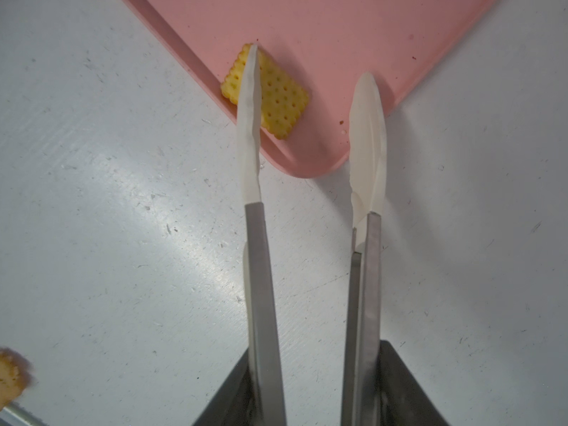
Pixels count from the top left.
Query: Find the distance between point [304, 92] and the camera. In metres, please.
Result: 0.152 m.
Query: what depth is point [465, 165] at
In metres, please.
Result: 0.173 m.
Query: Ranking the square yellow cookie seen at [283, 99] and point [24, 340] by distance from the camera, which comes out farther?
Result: Point [24, 340].
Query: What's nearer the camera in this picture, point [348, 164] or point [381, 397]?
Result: Point [381, 397].
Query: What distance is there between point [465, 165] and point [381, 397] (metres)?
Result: 0.171 m.
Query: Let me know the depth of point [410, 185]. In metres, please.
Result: 0.172 m.
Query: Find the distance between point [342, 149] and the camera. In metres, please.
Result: 0.163 m.
